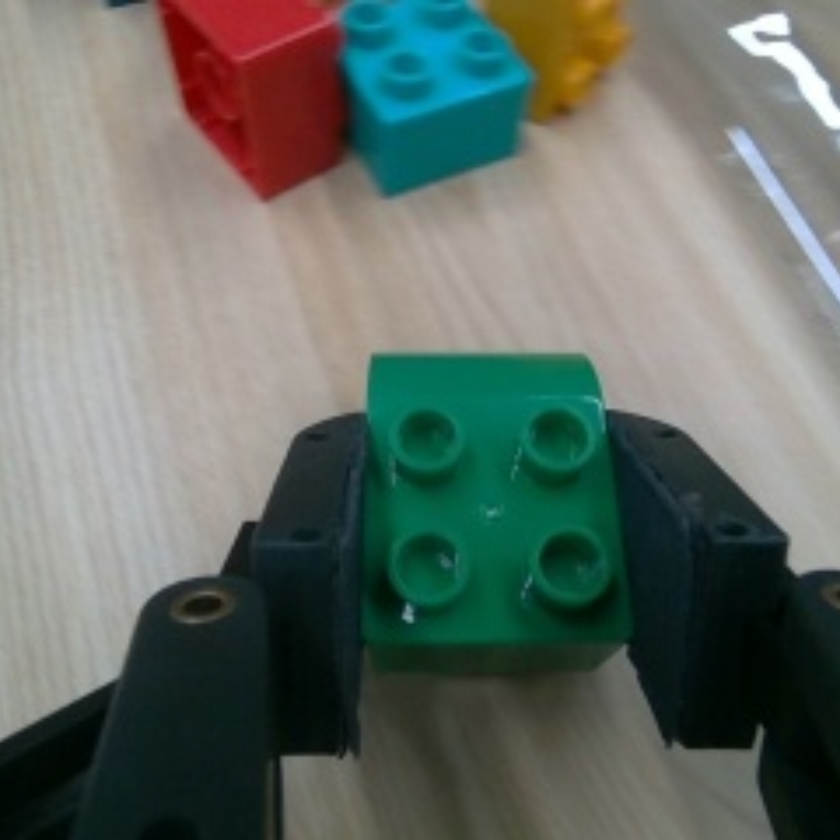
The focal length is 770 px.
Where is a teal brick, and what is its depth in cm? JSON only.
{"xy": [435, 71], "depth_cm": 14.4}
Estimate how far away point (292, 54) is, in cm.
13.1
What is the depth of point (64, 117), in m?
0.16
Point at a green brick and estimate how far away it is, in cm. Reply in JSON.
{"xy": [491, 554], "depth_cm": 8.6}
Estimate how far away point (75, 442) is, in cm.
12.5
